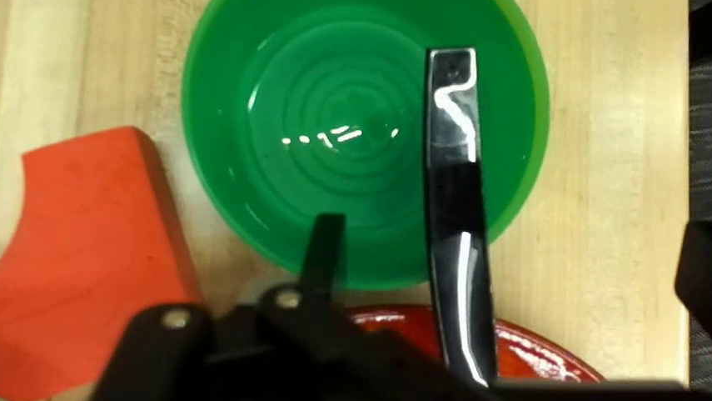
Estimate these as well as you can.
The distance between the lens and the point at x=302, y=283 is 12.4 centimetres.
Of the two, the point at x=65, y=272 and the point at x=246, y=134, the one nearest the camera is the point at x=65, y=272.
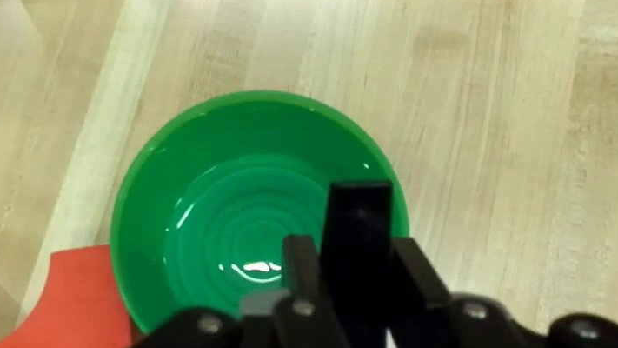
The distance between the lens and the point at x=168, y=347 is 10.7 centimetres.
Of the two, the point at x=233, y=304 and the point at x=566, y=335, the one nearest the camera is the point at x=566, y=335.
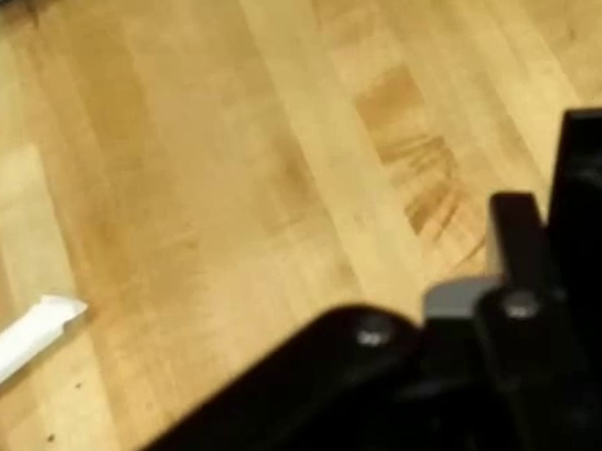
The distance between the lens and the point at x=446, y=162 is 37.9 centimetres.
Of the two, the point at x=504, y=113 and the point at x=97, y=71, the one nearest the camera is the point at x=504, y=113.
